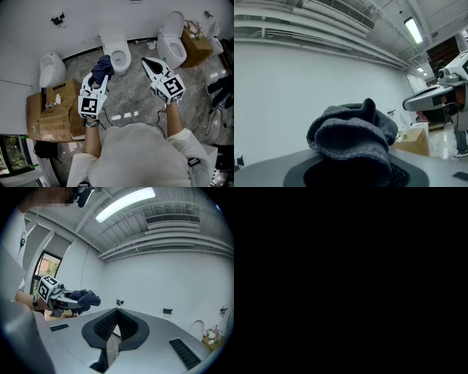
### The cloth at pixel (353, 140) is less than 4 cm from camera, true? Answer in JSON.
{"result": false}

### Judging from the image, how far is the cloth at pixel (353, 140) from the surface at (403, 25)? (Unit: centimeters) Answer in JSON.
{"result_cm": 281}

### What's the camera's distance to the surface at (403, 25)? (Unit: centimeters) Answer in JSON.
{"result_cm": 200}

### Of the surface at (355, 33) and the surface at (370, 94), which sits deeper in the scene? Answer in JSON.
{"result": "surface at (370, 94)"}

